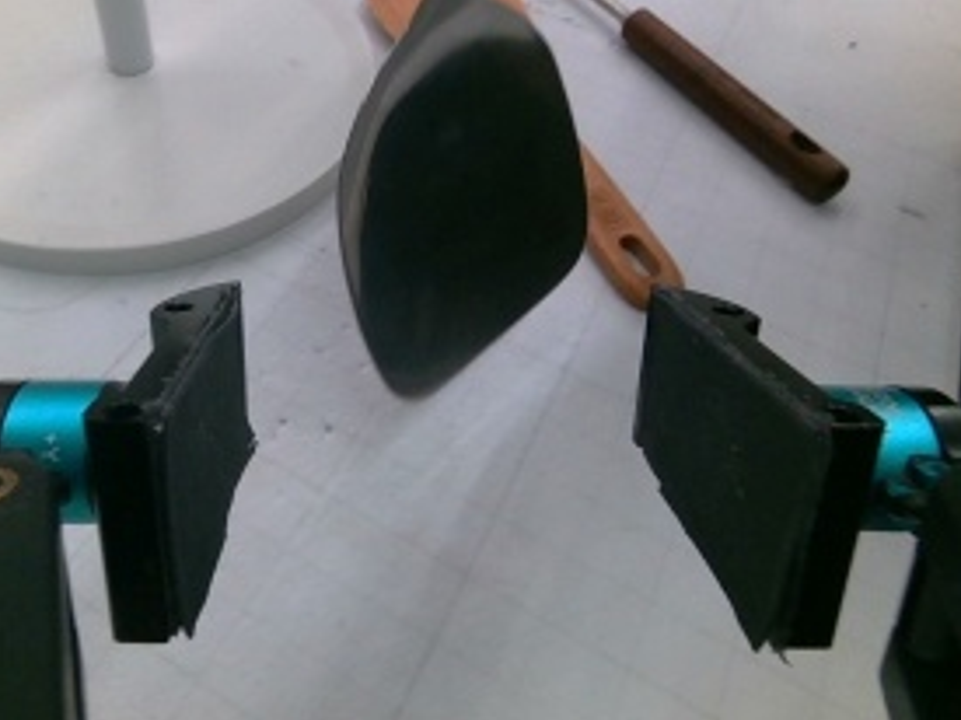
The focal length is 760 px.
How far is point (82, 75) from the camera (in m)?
0.310
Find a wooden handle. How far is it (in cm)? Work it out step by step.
Pixel: (739, 110)
Edge pixels: (630, 19), (837, 191)
Apparent size = √((837 - 630)² + (191 - 19)²) = 269 px
Real size ≈ 12.3 cm
Depth = focal length · real size / apparent size = 760 · 12.3 / 269 = 34.8 cm
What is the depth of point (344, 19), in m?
0.347
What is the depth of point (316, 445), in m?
0.231
